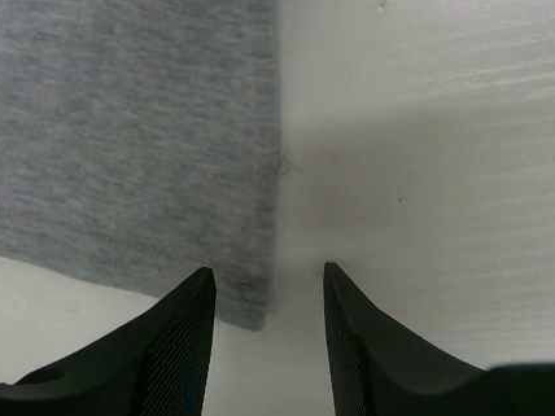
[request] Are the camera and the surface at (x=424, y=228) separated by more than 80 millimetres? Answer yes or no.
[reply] Yes
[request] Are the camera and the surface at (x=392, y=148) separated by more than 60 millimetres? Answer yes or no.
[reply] Yes
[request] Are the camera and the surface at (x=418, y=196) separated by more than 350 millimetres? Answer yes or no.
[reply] No
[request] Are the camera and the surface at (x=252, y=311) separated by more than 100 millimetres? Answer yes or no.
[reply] Yes
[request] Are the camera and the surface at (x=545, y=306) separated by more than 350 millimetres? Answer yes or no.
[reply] No
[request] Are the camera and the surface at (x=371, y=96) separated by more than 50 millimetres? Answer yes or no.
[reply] Yes
